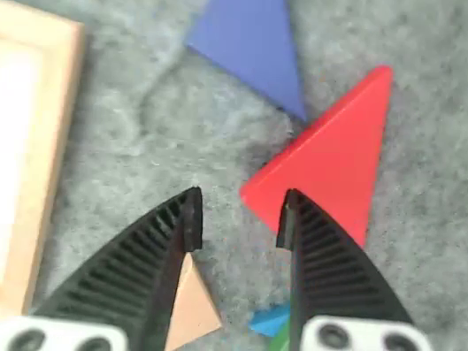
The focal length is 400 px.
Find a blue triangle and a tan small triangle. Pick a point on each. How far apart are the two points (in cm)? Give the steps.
Blue triangle: pixel (242, 30), depth ≈ 12.7 cm
Tan small triangle: pixel (195, 317), depth ≈ 15.6 cm
Gap across the image ≈ 10.6 cm
Depth gap = 15.6 − 12.7 = 2.9 cm
Total distance = √(gap across the image² + depth gap²) = √(10.6² + 2.9²) = 11.0 cm
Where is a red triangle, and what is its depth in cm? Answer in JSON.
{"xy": [329, 163], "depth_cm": 14.1}
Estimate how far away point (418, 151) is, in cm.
14.9
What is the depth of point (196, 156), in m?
0.148
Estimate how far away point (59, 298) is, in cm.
8.1
